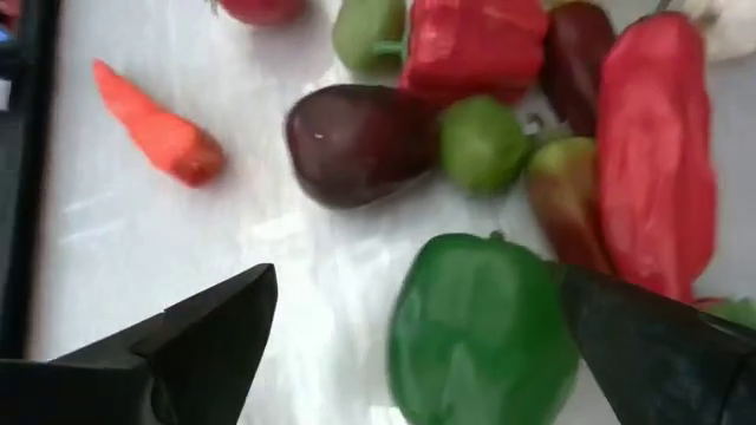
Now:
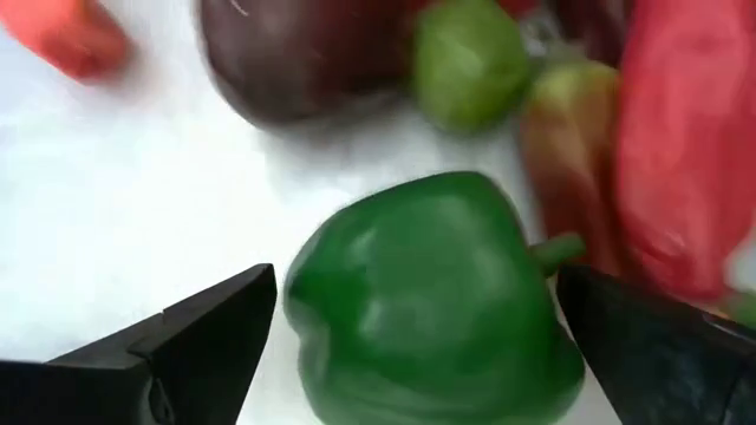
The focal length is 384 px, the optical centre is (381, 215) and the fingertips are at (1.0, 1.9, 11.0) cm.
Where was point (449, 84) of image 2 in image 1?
[468, 163]
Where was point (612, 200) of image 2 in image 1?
[603, 239]
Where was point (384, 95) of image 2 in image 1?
[421, 177]
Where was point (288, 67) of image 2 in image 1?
[352, 169]
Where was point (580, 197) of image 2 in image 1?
[578, 238]
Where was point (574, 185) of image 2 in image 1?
[574, 229]
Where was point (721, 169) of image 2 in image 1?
[673, 212]
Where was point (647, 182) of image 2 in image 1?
[624, 224]
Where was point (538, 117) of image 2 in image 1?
[539, 180]
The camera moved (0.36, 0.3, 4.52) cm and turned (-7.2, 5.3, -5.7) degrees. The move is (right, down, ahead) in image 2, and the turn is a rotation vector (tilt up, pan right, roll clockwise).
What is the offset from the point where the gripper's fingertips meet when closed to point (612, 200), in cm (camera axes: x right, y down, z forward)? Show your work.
Match in image 1: (603, 239)
Lens distortion: small
Corrected for the turn = (603, 239) rotated by (7.2, -5.3, 5.7) degrees = (556, 210)
Parallax in x = 556 − 612 = -56 px
Pixels from centre = 556 − 381 = 175 px
Depth = (focal length × move right − pixels from centre × move ahead) ÷ parallax = (384 × 0.36 − 175 × 4.52) ÷ (-56) = (138.24 − 791) ÷ (-56) = -652.76 ÷ (-56) = 11.7 cm
Right of the camera = (x − centre x) × depth ÷ focal length = (612 − 381) × 11.7 ÷ 384 = 7.0 cm
Down from the camera = (y − centre y) × depth ÷ focal length = (200 − 215) × 11.7 ÷ 384 = -0.5 cm
From the fingertips = (right, down, depth) − fingertips = (7.0, -0.5, 11.7) − (1.0, 1.9, 11.0) = (6.0, -2.4, 0.7) cm
Between the fingers? no
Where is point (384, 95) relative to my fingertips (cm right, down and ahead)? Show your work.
Match in image 1: (421, 177)
Lens distortion: small
Corrected for the turn = (421, 177) rotated by (7.2, -5.3, 5.7) degrees = (392, 130)
Parallax in y = 130 − 95 = 35 px
Pixels from centre = 130 − 215 = -85 px
Depth = (focal length × move down − pixels from centre × move ahead) ÷ parallax = (384 × 0.3 − (-85) × 4.52) ÷ 35 = (115.2 − (-384.2)) ÷ 35 = 499.4 ÷ 35 = 14.3 cm
Right of the camera = (x − centre x) × depth ÷ focal length = (384 − 381) × 14.3 ÷ 384 = 0.1 cm
Down from the camera = (y − centre y) × depth ÷ focal length = (95 − 215) × 14.3 ÷ 384 = -4.5 cm
From the fingertips = (right, down, depth) − fingertips = (0.1, -4.5, 14.3) − (1.0, 1.9, 11.0) = (-0.9, -6.4, 3.3) cm
Between the fingers? no
